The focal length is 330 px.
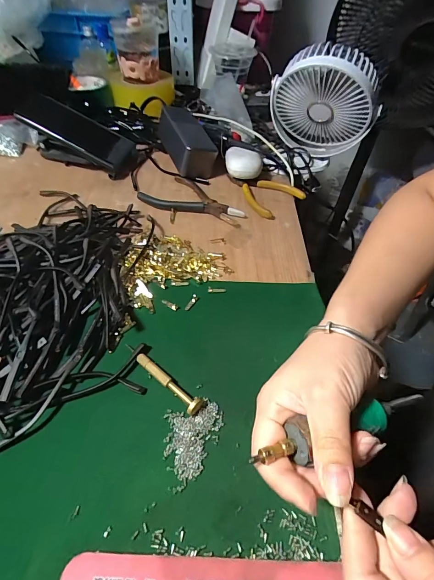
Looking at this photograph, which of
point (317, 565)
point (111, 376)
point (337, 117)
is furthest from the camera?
point (337, 117)

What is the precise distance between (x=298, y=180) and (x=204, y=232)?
0.690 ft

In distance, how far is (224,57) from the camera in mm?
630

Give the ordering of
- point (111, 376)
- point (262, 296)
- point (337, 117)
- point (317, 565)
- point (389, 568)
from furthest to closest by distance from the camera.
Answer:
1. point (337, 117)
2. point (262, 296)
3. point (111, 376)
4. point (317, 565)
5. point (389, 568)

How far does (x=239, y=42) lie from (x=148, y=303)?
648mm

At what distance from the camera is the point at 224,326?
13.15 inches

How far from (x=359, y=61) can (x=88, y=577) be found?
0.596 metres

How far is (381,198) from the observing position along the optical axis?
4.157 ft

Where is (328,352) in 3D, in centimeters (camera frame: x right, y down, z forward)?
(6.9, 3.9, 20.3)

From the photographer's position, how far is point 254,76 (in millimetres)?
728

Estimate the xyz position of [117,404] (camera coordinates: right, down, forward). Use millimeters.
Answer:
(-84, 97, 277)

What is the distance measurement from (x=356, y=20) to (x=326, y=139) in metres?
0.520

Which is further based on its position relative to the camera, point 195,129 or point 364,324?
point 195,129

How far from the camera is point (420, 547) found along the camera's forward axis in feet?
0.518

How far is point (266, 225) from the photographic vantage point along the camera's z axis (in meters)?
0.450

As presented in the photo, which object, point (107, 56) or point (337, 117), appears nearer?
point (337, 117)

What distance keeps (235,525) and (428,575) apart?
0.118 meters

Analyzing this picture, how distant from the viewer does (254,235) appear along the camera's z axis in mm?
435

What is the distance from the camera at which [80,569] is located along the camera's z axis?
0.673 feet

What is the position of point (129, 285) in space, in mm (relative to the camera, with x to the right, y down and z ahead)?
(-97, -5, 360)

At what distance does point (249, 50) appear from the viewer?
2.143 ft

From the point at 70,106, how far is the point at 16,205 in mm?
203

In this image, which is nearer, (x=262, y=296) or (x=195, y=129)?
(x=262, y=296)
